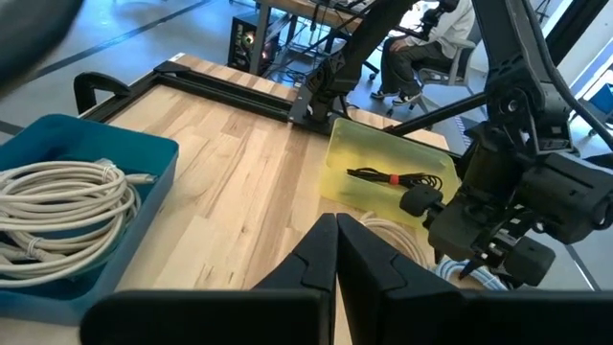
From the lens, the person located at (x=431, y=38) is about 2.017 m away.
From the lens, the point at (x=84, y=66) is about 2.312 m away.
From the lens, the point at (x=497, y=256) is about 0.361 m away.
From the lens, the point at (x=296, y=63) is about 2.908 m away.
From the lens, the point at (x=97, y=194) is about 0.374 m away.
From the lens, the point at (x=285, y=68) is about 2.742 m away.
